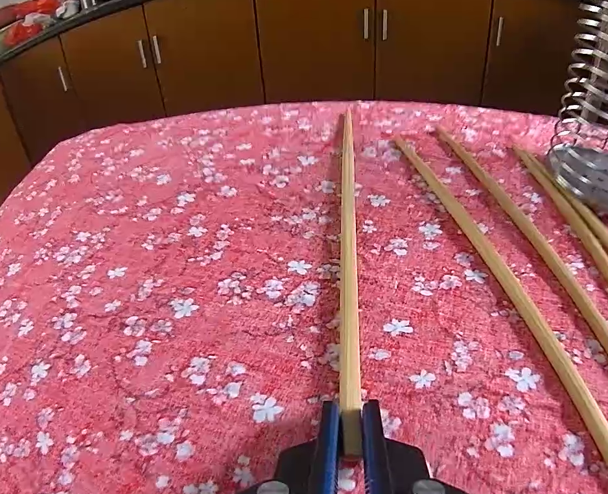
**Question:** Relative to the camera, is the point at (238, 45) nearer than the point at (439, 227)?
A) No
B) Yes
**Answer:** A)

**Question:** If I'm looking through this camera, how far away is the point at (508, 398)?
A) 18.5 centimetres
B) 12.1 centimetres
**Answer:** B)

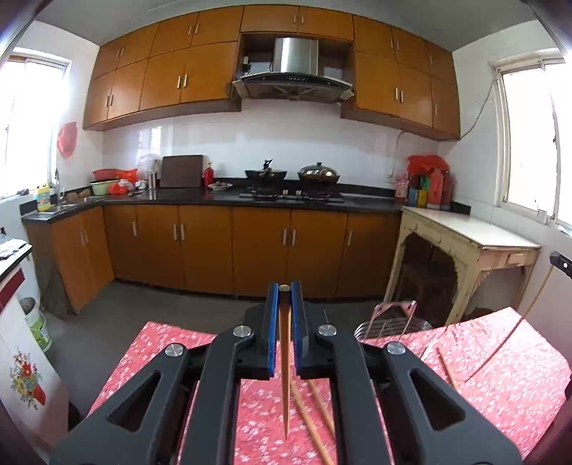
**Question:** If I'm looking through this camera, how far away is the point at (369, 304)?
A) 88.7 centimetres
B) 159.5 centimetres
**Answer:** B)

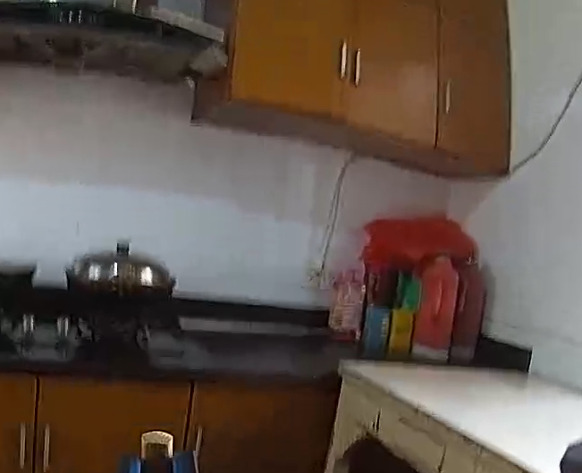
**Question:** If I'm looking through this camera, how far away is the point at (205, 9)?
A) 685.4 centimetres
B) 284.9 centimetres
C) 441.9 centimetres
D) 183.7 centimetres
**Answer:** D)

